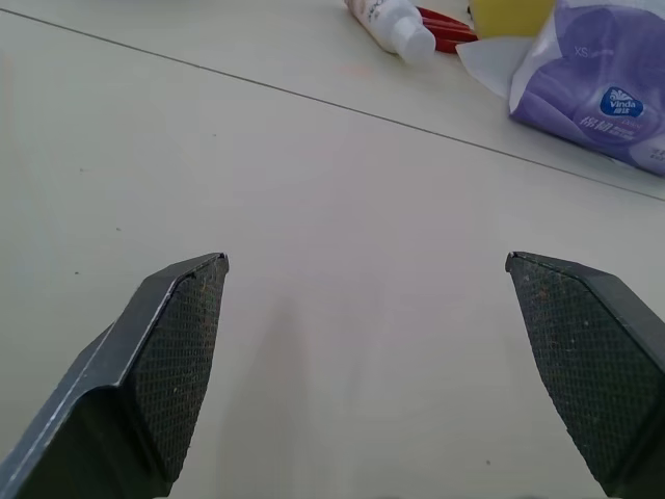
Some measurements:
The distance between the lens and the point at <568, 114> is 10.8 inches.
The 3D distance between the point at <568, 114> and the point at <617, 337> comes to 10.3 inches.
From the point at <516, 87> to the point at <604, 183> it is 3.4 inches.
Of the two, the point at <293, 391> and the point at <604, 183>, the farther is the point at <604, 183>.
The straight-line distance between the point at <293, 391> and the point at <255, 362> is 0.6 inches.
